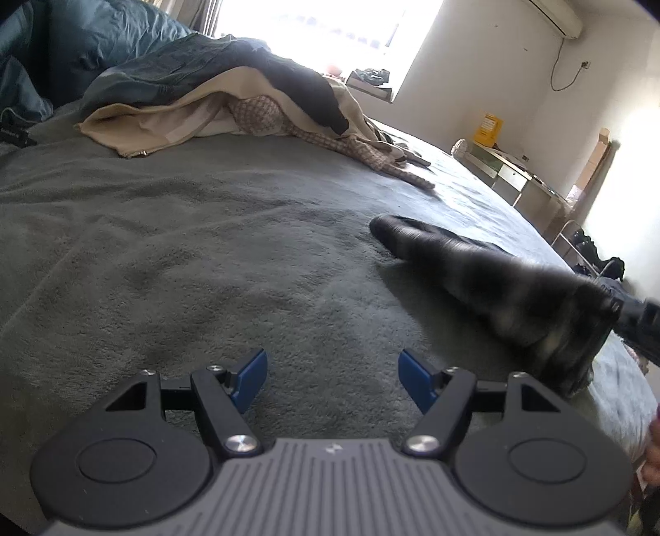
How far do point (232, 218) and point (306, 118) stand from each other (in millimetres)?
414

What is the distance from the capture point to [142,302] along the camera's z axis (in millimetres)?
168

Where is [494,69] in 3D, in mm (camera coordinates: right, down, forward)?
(1318, -1739, 1788)

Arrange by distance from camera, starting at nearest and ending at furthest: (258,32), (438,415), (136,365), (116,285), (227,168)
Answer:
(438,415) < (136,365) < (116,285) < (227,168) < (258,32)

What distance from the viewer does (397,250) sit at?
0.312 metres

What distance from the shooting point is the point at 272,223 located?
0.294 m

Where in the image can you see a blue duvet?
(103, 54)

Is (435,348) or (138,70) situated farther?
(138,70)

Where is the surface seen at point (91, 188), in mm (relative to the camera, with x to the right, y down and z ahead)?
(-241, -95, 228)

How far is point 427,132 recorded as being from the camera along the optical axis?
2.158m

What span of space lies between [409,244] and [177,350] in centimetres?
23.1

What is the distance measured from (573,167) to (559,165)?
13.8 centimetres

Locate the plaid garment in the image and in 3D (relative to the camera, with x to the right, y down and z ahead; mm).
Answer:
(495, 280), at (148, -2, 251)

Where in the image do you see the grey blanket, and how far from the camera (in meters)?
(165, 248), 0.210 meters

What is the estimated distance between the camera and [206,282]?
201 millimetres

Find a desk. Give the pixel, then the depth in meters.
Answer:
(516, 173), 1.694 meters

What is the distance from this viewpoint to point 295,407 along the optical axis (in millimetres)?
159

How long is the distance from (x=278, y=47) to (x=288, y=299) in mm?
2877

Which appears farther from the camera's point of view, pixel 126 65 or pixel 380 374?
pixel 126 65

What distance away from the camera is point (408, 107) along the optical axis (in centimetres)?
206.0

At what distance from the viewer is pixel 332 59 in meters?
2.233
